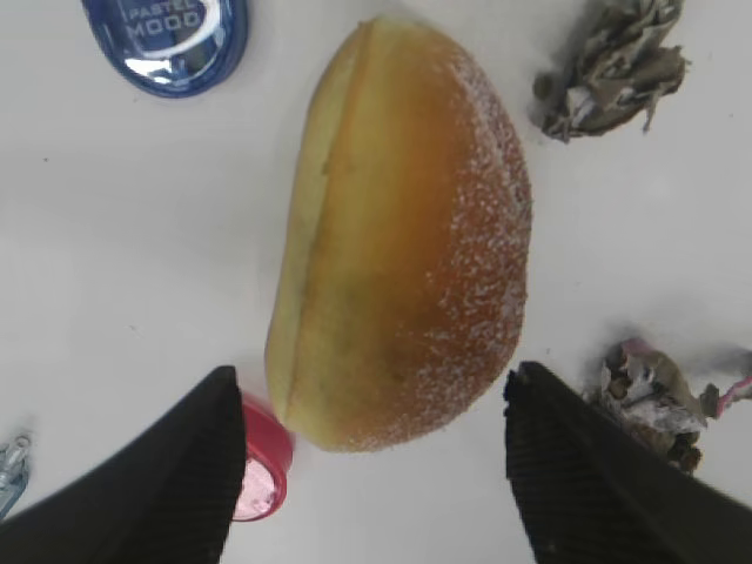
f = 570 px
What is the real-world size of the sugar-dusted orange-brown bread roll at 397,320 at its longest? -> Approx. 10.3 cm
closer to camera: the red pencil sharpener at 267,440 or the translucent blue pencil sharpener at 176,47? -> The translucent blue pencil sharpener
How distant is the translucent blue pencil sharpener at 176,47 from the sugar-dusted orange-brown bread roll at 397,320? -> Approx. 8.7 cm
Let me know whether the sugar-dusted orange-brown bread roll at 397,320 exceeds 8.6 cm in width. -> No
